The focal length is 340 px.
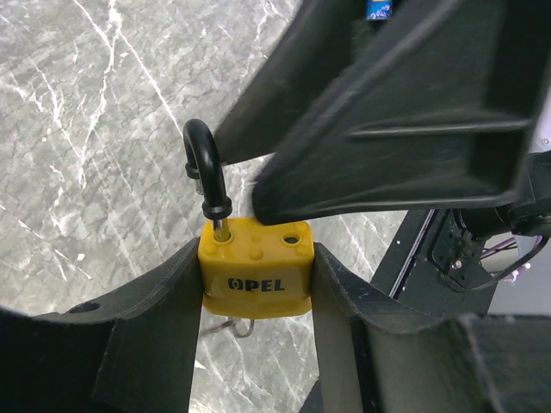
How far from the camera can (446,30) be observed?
84 mm

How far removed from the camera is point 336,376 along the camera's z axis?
0.084 metres

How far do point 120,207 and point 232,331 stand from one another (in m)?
0.164

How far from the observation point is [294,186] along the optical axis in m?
0.093

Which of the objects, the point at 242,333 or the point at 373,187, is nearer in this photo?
the point at 373,187

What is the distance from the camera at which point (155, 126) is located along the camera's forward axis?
0.368 meters

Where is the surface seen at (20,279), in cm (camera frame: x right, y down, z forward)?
(-21.7, 6.0, 28.4)

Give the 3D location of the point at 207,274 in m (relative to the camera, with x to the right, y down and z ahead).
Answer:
(-0.025, 0.025, 0.126)

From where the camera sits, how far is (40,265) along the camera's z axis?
292 millimetres

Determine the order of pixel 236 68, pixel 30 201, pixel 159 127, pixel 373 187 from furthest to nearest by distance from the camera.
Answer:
pixel 236 68
pixel 159 127
pixel 30 201
pixel 373 187

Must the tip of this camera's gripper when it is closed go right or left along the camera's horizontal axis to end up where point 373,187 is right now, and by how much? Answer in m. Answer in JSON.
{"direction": "right", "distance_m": 0.036}

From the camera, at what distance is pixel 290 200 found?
0.094 meters

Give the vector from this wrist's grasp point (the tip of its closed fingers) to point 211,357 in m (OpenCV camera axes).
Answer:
(-0.054, 0.123, 0.168)

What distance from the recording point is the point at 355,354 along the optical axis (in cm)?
6.4

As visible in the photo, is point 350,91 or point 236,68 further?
point 236,68

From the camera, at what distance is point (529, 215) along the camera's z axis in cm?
35.9

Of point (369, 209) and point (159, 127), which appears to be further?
point (159, 127)

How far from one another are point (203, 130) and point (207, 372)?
272 mm

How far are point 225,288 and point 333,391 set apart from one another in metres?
0.056

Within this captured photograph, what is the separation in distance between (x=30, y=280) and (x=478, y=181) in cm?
33.6

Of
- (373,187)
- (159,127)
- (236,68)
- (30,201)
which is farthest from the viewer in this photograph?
(236,68)

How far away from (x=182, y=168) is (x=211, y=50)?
16.9 cm

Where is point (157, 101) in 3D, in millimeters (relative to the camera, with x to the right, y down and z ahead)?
(-131, -120, 377)

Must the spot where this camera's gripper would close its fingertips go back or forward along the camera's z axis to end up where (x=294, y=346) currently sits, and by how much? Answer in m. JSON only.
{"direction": "forward", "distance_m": 0.198}

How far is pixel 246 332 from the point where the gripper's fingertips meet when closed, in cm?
21.5

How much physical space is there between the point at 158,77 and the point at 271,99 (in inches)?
11.76

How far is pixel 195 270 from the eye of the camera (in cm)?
11.9
